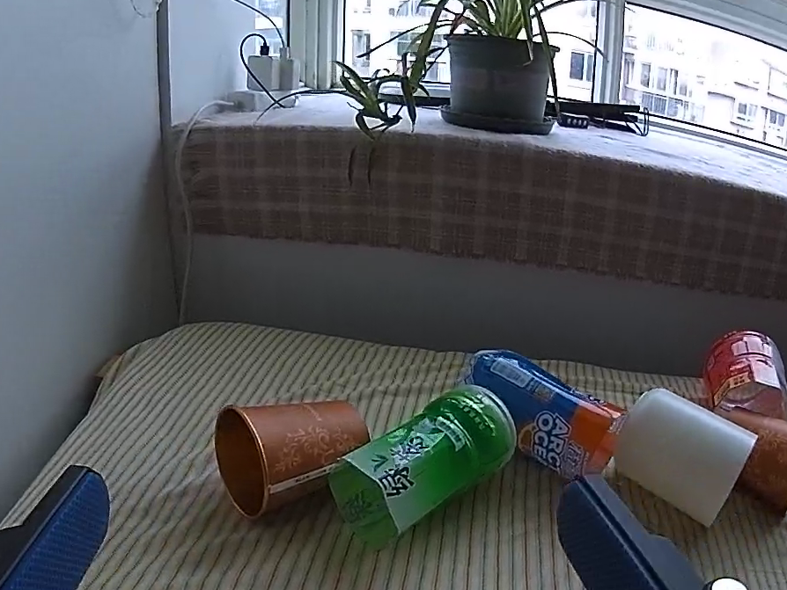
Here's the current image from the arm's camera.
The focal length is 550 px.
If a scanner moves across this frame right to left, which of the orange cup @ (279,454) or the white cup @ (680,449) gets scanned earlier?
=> The white cup.
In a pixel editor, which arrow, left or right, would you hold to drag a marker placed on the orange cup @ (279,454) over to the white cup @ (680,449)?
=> Right.
